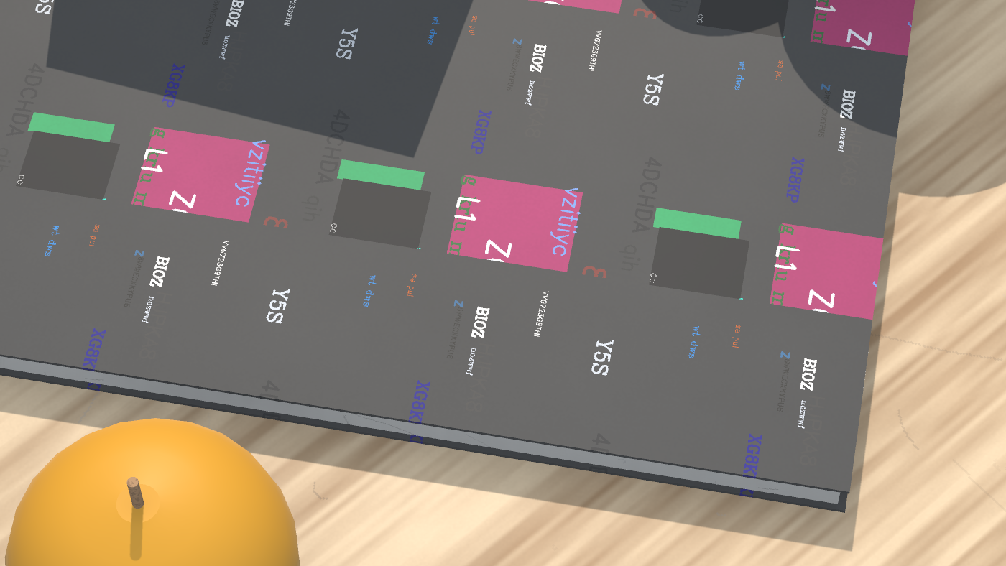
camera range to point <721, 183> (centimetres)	69.3
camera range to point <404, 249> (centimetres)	68.3
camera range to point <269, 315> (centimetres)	67.3
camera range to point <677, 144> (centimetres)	69.9
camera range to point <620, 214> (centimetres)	68.8
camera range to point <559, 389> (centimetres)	66.2
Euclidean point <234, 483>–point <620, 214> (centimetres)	13.8
